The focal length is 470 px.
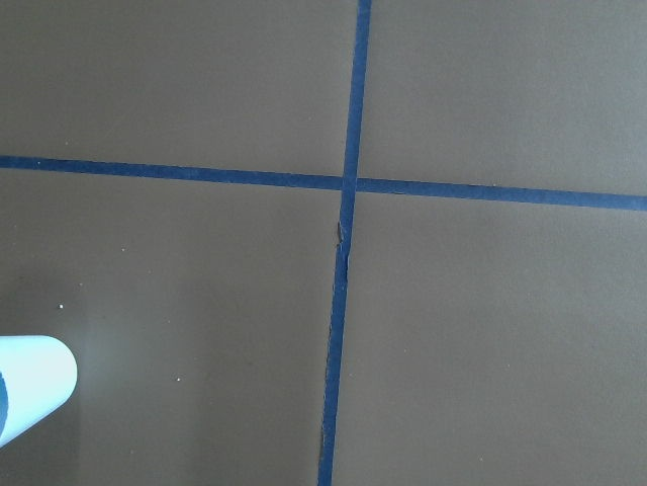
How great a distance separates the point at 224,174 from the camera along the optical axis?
356mm

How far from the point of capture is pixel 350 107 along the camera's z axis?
350 mm

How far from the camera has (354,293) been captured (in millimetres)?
344

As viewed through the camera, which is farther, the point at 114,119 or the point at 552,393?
the point at 114,119

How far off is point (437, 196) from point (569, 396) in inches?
6.63

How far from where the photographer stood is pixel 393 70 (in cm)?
34.8

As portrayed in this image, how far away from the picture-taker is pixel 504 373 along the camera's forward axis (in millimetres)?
333

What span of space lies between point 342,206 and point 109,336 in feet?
0.670

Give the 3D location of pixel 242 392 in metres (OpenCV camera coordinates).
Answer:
(-0.062, 0.112, 0.348)

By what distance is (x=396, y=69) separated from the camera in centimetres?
34.8

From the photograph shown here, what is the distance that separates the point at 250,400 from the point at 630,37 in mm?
382

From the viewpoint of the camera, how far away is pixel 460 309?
33.7 centimetres

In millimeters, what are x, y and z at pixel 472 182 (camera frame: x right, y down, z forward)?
(107, -43, 340)

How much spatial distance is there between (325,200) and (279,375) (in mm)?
134

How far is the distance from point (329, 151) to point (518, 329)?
0.188 metres

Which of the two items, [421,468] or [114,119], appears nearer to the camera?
[421,468]

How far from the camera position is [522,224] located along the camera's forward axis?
33.6 cm

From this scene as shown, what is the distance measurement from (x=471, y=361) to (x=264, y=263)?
0.167 m

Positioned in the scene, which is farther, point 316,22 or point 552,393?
point 316,22

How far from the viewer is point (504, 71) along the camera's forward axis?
1.119 ft

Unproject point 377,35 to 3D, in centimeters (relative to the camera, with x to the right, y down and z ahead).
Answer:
(4.0, -15.4, 35.0)
